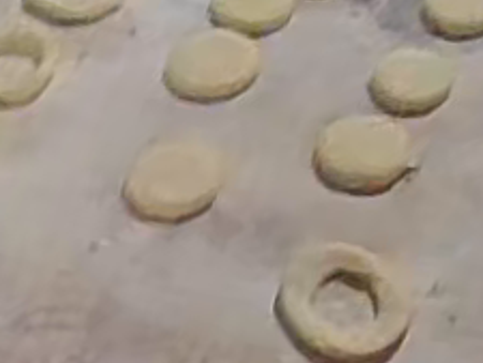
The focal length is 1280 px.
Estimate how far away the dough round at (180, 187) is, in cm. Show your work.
Opposite edges: (124, 182), (224, 182)
Physical size ≈ 5.6 cm
Size in pixels = 224 - 124 = 100 px
Distance = focal length * physical size / size in pixels = 1280 * 5.6 / 100 = 71.7 cm
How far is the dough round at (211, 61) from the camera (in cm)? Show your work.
Opposite edges: (163, 67), (261, 66)
Physical size ≈ 6.0 cm
Size in pixels = sqrt((261 - 163)^2 + (67 - 66)^2) = 98 px
Distance = focal length * physical size / size in pixels = 1280 * 6.0 / 98 = 78.4 cm
